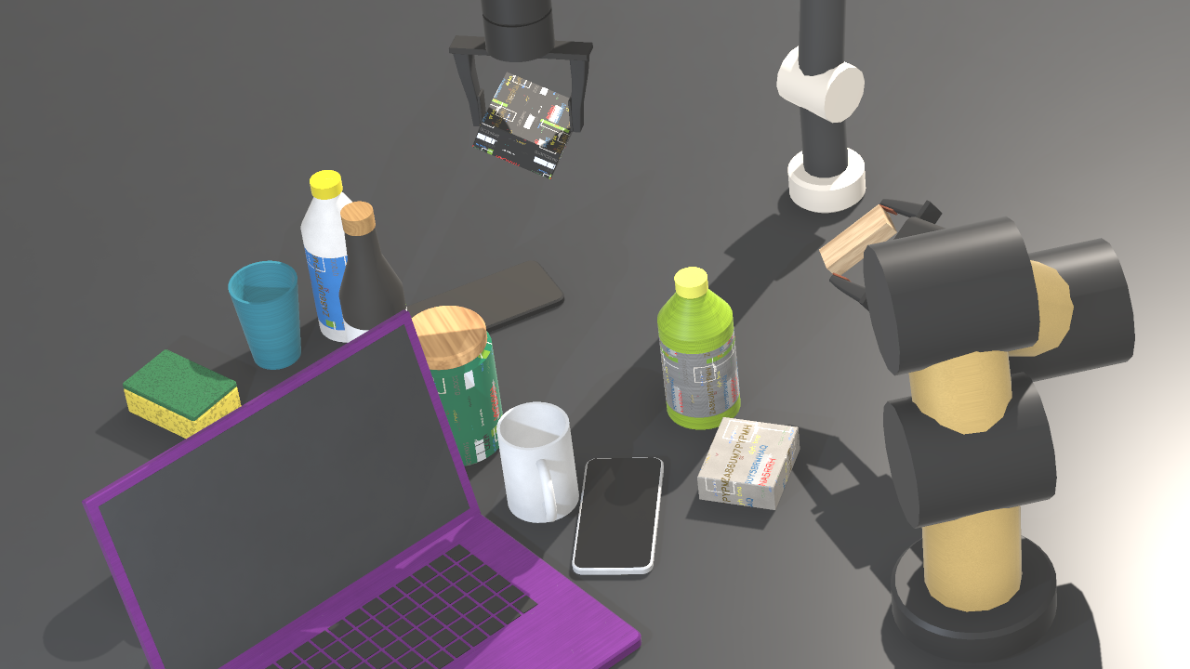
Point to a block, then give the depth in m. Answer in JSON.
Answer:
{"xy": [857, 240], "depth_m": 3.042}

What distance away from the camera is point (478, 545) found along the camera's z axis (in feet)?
9.778

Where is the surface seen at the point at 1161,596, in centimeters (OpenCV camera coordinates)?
(48.9, 22.6, 286.5)

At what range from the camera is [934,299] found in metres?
2.651

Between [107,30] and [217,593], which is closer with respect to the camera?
[217,593]

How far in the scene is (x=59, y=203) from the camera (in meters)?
3.469

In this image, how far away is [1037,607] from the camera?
110.99 inches

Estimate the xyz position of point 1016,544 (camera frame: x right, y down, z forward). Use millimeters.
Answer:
(356, 177, 2802)

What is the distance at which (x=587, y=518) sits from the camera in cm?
300.0

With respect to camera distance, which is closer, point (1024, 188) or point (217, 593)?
point (217, 593)

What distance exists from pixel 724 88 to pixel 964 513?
892 mm

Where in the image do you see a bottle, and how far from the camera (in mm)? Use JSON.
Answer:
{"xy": [698, 354], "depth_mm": 3034}

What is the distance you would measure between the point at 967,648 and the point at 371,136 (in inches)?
39.71

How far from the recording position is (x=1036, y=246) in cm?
325.4

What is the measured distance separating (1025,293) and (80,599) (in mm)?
918

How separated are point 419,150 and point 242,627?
0.753 meters

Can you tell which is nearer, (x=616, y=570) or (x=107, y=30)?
(x=616, y=570)

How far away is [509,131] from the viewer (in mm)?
2939

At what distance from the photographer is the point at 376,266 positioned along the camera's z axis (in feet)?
9.988
